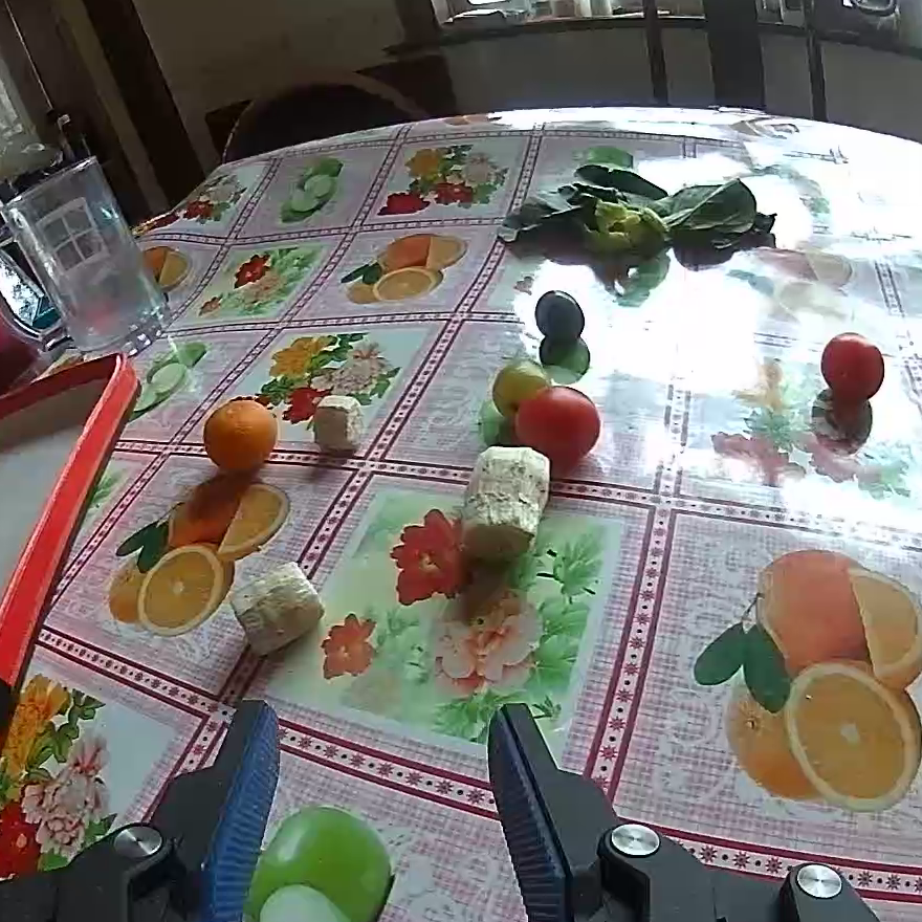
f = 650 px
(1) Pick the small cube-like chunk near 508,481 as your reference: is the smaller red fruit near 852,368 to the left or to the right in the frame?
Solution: right
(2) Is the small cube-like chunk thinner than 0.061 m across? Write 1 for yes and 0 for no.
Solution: 1
